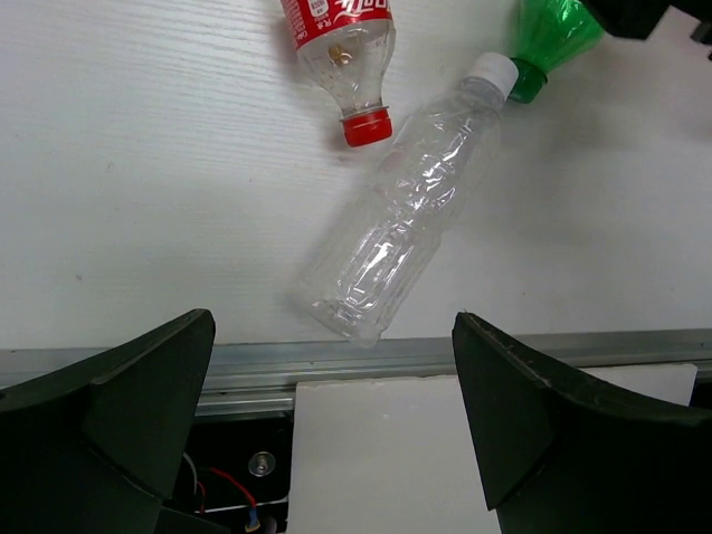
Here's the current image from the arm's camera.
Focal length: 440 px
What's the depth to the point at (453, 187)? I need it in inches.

10.9

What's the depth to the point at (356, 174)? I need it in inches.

12.1

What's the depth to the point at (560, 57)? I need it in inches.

12.2

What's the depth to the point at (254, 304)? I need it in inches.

11.9

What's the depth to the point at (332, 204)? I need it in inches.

12.1

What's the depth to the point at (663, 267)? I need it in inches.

16.2

